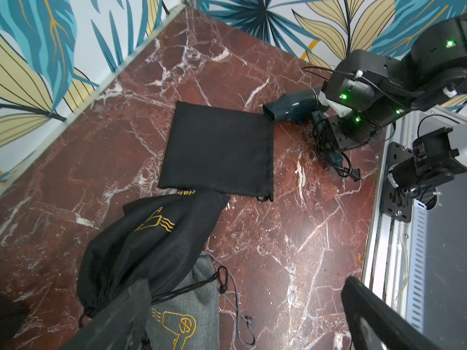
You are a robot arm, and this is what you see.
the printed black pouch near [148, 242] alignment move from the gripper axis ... 5 in to the left, then 4 in down
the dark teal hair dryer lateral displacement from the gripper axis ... 4 in to the right
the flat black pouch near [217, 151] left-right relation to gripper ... Left
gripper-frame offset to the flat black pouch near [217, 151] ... 3 in to the left, then 3 in down, then 15 in forward
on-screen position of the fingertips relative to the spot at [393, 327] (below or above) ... Above
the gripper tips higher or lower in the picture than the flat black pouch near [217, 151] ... Lower
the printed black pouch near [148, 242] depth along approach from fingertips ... 5 in
